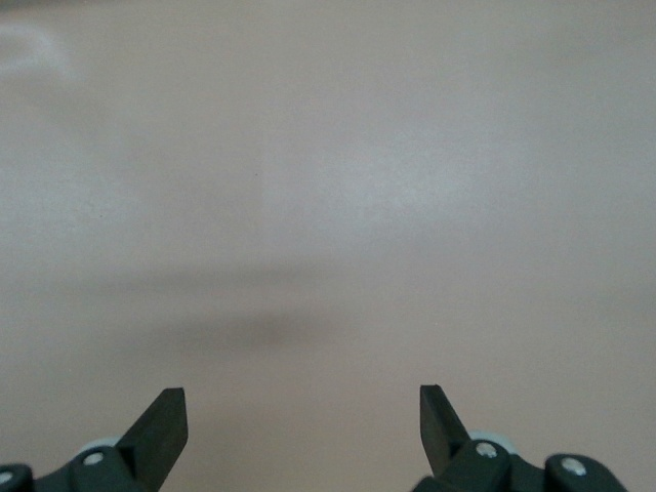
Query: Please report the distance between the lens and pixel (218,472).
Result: around 62.4 cm
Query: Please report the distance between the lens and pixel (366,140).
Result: around 58.0 cm
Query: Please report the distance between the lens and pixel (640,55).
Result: around 56.5 cm
